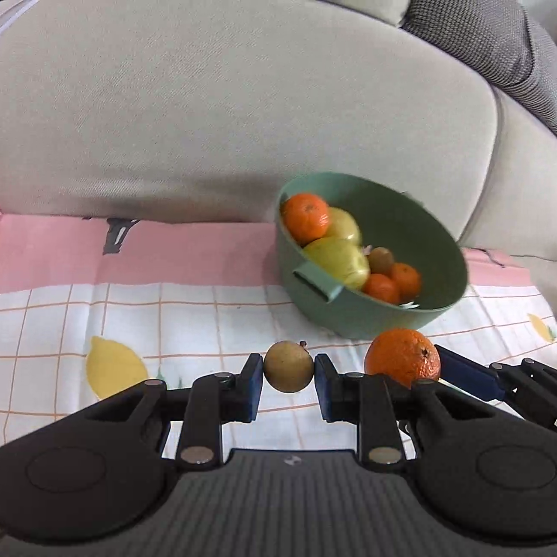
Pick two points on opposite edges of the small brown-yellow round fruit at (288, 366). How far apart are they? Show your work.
True size ≈ 2.4 cm
Opposite edges: (288, 340), (288, 393)
Size in the image = 393 − 340 = 53 px
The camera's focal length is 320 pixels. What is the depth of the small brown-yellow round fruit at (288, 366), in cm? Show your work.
Depth = focal length × true size ÷ size in the image = 320 × 2.4 ÷ 53 = 14.5 cm
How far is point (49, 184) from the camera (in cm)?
28.0
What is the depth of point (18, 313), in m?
0.208
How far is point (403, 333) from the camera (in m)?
0.167
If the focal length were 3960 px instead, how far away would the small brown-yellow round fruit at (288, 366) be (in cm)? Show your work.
Depth = focal length × true size ÷ size in the image = 3960 × 2.4 ÷ 53 = 179.3 cm
